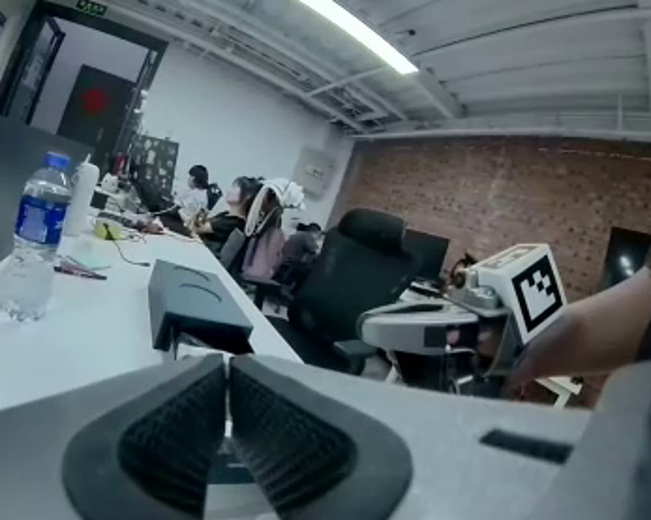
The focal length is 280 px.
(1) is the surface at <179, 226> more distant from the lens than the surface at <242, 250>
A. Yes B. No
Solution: B
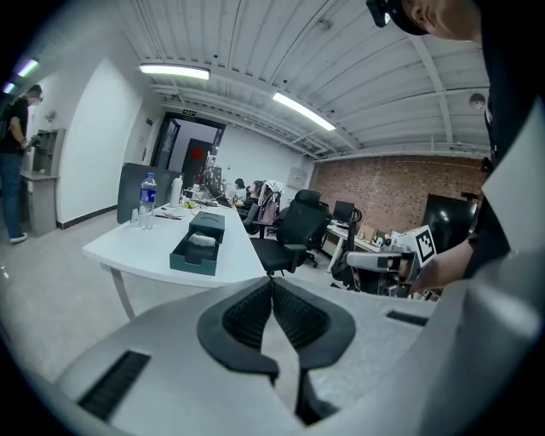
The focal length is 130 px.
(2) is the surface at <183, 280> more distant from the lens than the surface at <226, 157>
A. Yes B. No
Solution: B
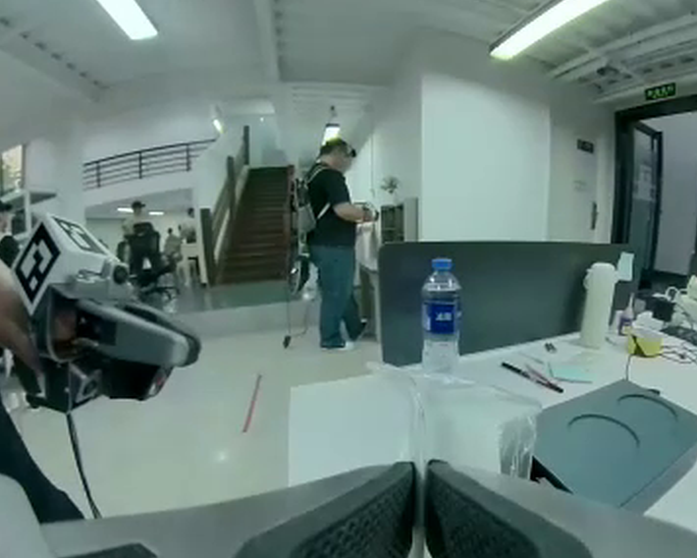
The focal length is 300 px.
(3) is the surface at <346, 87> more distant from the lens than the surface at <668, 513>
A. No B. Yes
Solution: B
